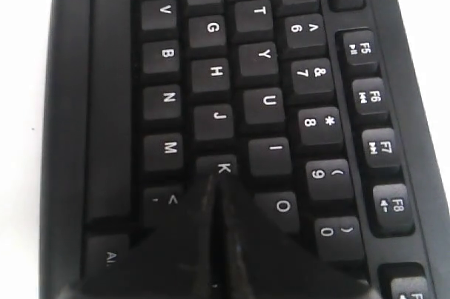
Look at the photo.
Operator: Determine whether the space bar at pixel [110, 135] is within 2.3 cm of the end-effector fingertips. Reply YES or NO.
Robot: NO
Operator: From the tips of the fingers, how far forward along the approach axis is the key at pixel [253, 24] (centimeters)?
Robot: Approx. 4.8 cm.
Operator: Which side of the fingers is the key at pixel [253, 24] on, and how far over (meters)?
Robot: It comes to 0.015 m right.
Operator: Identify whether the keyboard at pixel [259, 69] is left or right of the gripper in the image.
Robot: Looks like right.
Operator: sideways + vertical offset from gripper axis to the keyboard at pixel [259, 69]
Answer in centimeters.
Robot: Shift 1.7 cm right and 4.2 cm up.
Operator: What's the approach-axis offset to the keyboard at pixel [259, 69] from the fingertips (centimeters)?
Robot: 3.6 cm or so.
